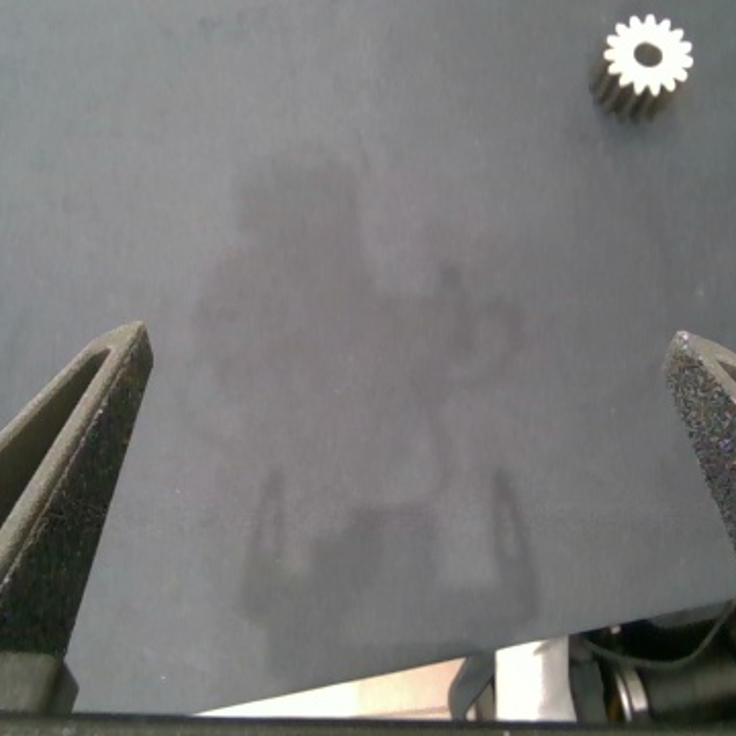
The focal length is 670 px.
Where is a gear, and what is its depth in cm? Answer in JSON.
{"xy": [642, 72], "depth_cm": 32.5}
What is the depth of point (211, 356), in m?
0.332
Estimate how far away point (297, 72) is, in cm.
35.8
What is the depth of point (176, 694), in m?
0.304
